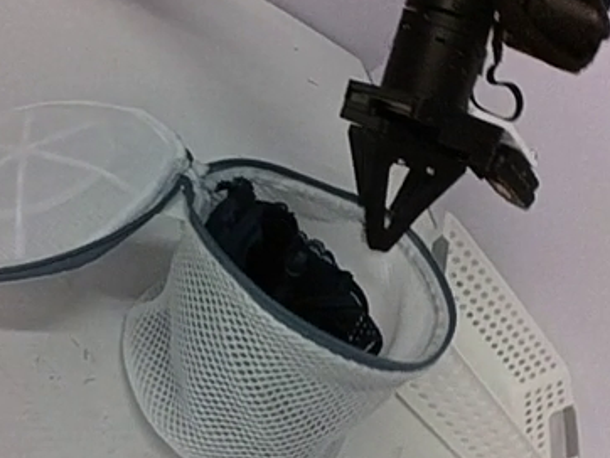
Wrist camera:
How far from the camera would you say the spot at pixel (597, 374) is? Give it in inches. Round it. Digits only.
=> 26
Could you estimate how far the spot at pixel (17, 357) is from the camera? Give it in inches. Round it. Digits only.
=> 11
Depth reading at the spot at pixel (115, 317)? Give it in inches. Round it. Digits only.
=> 13
is the camera less than 7 inches away from the spot at pixel (469, 39)
=> nope
Which object has the greater depth, the spot at pixel (602, 305) or the spot at pixel (292, 426)?
=> spot at pixel (602, 305)
